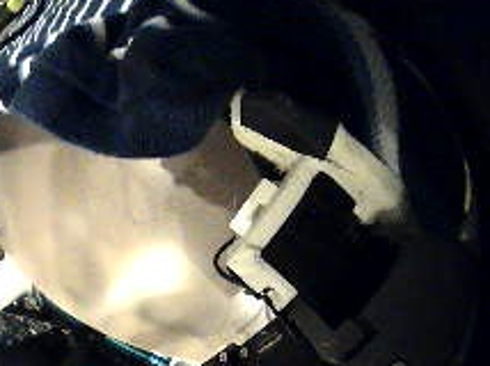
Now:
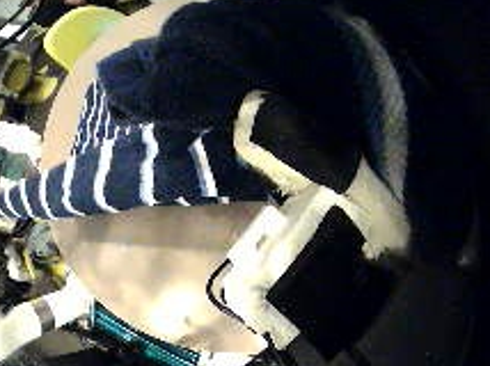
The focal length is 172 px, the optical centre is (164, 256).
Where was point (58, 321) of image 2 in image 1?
out of view
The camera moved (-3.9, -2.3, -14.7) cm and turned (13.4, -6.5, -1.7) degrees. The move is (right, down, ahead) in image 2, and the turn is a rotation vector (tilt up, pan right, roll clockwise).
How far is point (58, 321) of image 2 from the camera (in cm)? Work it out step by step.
Same point in image 1: out of view, so can't triangulate
Depth by eye ≈ 39.6 cm
